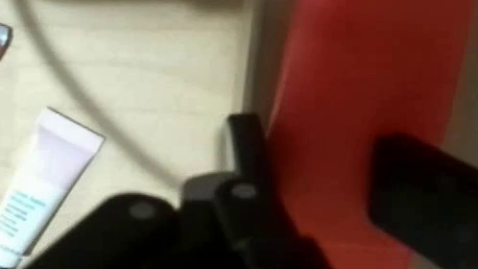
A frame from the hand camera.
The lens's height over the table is 23.9cm.
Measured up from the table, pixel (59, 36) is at 0.0cm.
